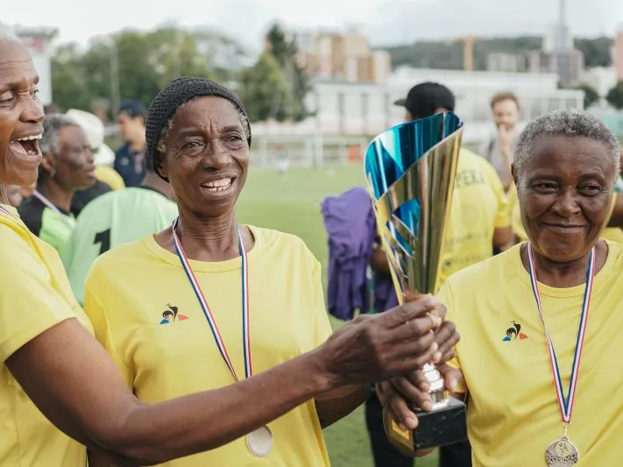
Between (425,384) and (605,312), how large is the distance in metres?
0.89

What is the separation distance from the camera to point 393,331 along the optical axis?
1.56 m

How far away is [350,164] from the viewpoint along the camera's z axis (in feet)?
159

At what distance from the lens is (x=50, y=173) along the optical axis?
17.0ft

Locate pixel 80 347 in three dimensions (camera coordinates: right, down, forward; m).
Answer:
(-0.48, 0.24, 1.62)

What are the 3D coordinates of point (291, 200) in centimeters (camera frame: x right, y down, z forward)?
(-61, -102, 2358)

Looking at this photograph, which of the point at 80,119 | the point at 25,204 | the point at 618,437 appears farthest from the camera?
the point at 80,119

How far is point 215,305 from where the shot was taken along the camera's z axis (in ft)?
7.66

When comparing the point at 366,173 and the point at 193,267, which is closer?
the point at 366,173

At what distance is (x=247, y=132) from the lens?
2583 mm

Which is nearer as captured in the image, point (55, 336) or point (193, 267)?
point (55, 336)

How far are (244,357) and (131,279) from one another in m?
0.42

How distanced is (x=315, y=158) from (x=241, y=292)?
4690cm

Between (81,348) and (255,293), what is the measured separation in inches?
31.8

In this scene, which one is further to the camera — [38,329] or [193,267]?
[193,267]

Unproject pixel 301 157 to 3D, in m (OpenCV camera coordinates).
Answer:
(-0.67, -5.30, 53.69)

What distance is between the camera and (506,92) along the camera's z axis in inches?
287

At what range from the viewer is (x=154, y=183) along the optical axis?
408 centimetres

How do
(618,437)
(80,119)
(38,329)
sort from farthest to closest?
(80,119) > (618,437) > (38,329)

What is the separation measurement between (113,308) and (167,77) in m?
80.6

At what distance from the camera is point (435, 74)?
72366 mm

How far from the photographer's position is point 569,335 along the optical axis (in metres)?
2.31

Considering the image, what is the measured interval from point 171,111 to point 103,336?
0.72 m
